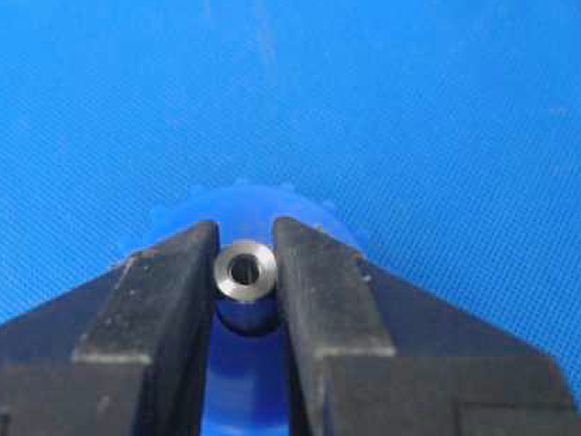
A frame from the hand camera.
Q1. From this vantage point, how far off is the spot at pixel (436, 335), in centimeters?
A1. 10.1

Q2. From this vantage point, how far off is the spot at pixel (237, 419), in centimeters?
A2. 15.9

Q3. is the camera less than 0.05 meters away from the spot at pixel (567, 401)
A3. Nope

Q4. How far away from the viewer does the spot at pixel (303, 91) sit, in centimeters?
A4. 23.7

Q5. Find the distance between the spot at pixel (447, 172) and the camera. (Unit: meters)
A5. 0.230

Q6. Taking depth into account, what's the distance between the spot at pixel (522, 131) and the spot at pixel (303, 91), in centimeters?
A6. 5.7

